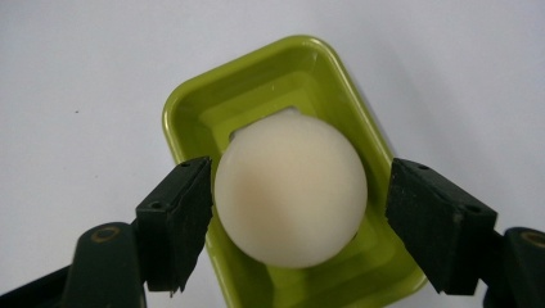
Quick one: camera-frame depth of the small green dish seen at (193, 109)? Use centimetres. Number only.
14.5

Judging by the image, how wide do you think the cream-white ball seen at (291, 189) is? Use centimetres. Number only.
6.4

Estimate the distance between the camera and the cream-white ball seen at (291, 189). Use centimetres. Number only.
11.0

